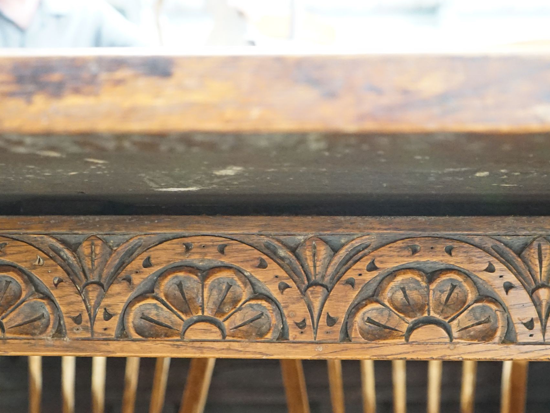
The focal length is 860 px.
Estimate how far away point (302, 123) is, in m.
0.477
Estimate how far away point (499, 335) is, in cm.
58.9
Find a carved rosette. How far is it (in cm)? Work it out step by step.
Location: (428, 309)
Edges: (352, 309), (506, 313)
Apparent span = √((506 - 352)² + (313 - 309)²) = 154 px
Physical span ≈ 10.5 cm
Depth = focal length · physical span / apparent span = 860 · 10.5 / 154 = 58.6 cm
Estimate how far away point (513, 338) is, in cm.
58.8
